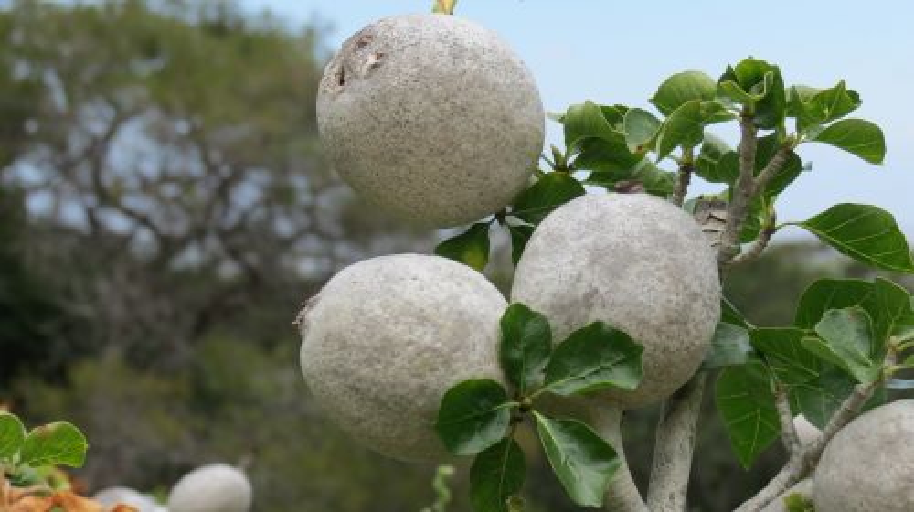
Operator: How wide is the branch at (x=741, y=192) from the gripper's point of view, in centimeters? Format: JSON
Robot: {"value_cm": 0.7}
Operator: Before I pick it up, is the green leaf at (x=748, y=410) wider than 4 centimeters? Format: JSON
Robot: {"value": false}
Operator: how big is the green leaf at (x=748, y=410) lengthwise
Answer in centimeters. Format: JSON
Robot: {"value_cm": 3.5}
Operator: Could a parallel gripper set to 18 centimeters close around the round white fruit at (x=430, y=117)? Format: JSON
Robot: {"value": true}
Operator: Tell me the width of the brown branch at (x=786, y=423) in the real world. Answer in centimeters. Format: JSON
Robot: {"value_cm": 0.4}
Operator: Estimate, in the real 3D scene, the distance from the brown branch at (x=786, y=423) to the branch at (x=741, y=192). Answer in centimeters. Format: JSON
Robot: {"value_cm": 8.1}
